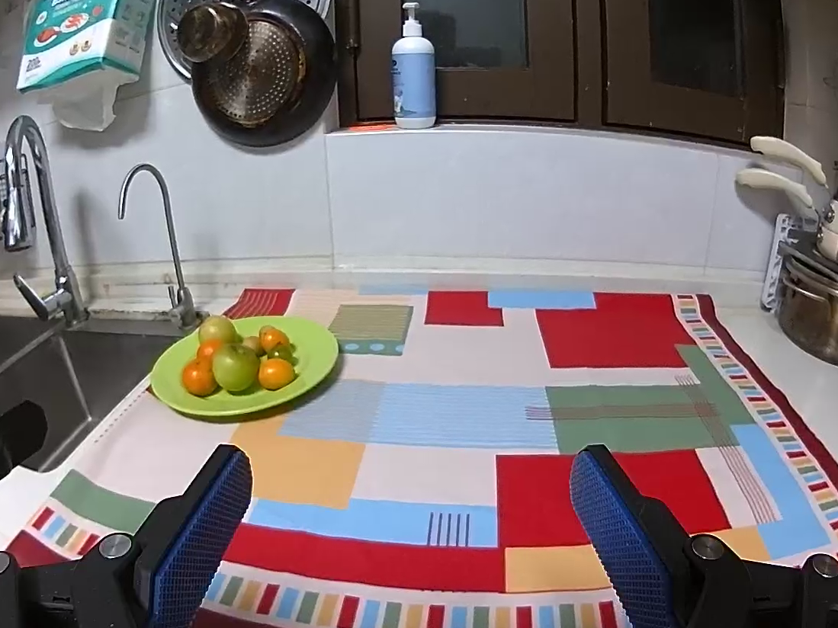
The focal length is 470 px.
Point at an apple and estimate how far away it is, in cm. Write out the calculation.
Pixel: (236, 365)
Opposite edges: (235, 343), (235, 392)
Size in the image = 392 - 343 = 49 px
Real size ≈ 5.0 cm
Distance from the camera = focal length · real size / size in the image = 470 · 5.0 / 49 = 48.0 cm
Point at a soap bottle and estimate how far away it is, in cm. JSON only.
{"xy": [414, 100], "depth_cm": 61.3}
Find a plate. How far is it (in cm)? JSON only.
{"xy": [317, 347], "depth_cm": 54.6}
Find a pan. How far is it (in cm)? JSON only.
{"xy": [261, 97], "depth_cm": 57.8}
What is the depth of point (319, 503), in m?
0.34
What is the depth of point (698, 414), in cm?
41.5
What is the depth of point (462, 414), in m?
0.45
